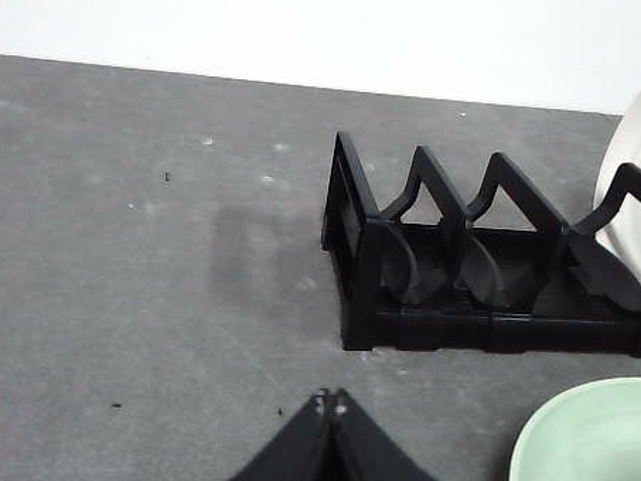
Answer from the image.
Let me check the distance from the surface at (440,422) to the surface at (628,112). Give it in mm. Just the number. 286
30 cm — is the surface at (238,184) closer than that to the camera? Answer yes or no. no
